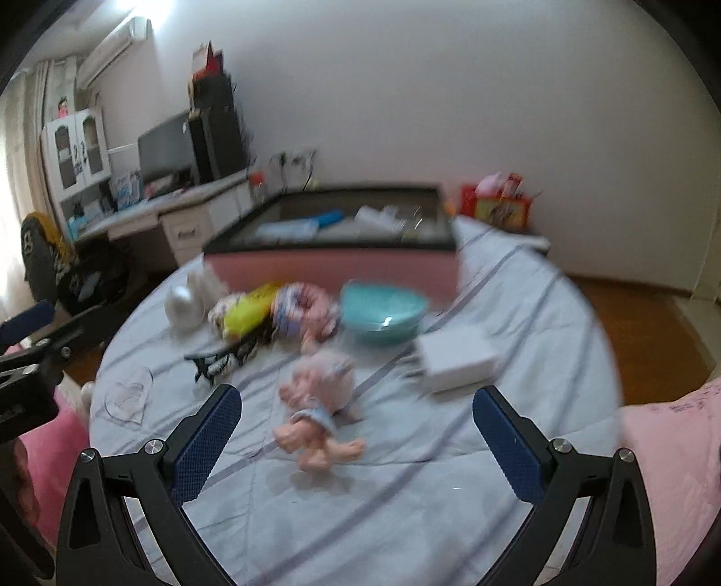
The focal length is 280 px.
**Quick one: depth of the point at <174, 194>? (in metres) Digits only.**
1.120

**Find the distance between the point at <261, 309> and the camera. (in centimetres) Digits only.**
21.9

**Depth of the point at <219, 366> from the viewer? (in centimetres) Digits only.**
19.9

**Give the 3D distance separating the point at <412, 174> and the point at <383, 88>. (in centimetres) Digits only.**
48.1

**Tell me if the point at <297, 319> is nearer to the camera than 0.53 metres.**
yep

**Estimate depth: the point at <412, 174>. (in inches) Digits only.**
50.3

